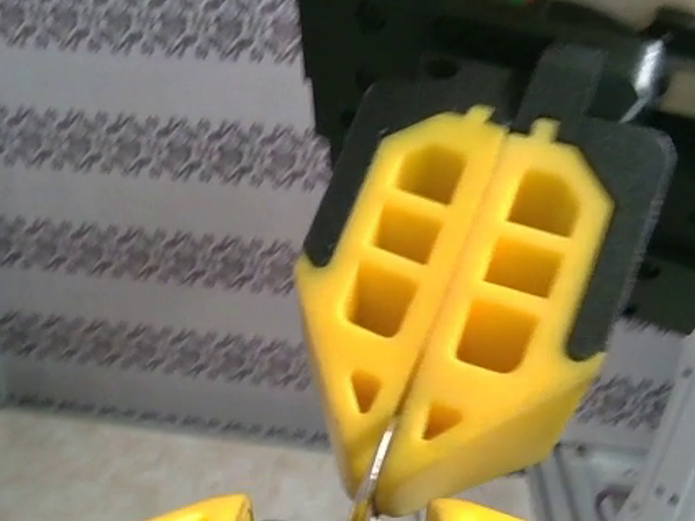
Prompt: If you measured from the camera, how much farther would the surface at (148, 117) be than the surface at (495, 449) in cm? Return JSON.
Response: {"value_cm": 61.8}

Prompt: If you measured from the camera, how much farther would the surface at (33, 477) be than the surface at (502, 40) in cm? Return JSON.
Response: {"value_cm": 57.9}

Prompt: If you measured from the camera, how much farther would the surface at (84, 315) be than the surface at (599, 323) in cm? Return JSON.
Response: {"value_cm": 73.1}

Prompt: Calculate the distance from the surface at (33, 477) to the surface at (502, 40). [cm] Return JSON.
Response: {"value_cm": 75.0}

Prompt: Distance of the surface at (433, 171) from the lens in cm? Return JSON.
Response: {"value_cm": 11.6}

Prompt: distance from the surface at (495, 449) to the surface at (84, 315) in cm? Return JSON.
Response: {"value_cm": 81.6}

